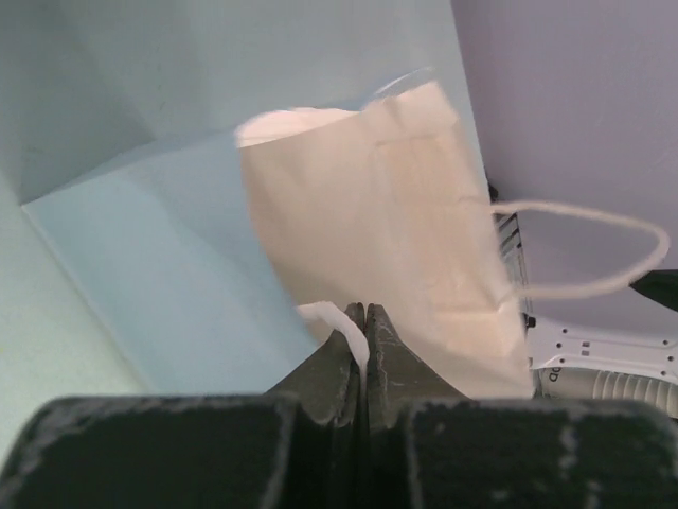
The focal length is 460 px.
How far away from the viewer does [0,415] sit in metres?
0.316

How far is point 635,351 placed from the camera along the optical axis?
0.492 m

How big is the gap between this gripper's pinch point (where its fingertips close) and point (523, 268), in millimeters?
781

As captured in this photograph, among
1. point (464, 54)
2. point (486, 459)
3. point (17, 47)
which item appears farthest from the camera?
point (464, 54)

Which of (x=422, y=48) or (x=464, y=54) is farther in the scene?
(x=464, y=54)

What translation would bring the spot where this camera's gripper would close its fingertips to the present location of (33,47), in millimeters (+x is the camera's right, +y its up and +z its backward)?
(-213, 157, -169)

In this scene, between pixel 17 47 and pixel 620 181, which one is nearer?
pixel 17 47

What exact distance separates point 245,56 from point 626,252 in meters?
0.648

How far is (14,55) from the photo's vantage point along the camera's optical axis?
31.1 centimetres

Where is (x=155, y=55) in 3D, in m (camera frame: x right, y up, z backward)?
(-0.146, 0.158, -0.372)

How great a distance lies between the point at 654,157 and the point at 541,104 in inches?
7.11

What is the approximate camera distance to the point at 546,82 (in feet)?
2.212

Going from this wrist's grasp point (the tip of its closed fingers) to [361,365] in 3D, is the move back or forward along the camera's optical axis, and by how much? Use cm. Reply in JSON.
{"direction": "back", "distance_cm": 5.6}

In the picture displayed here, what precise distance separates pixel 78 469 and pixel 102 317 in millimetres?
362

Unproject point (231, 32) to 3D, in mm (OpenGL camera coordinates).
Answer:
(-96, 200, -416)

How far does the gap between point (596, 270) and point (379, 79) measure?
509 millimetres

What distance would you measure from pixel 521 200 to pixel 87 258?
0.688 m

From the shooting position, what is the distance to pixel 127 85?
359 millimetres

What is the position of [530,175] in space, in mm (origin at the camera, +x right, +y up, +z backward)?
(330, 136, -761)

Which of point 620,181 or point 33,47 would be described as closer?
point 33,47

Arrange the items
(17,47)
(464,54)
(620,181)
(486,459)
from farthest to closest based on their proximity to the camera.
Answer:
(464,54) > (620,181) > (17,47) > (486,459)

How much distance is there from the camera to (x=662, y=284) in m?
0.222

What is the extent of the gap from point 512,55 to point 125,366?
67.3cm

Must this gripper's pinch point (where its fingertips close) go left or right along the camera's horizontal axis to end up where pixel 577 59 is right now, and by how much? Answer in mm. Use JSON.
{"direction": "right", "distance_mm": 336}

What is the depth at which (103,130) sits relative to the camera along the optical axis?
0.350 meters

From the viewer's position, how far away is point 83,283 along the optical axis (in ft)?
1.132

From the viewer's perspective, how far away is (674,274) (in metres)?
0.220
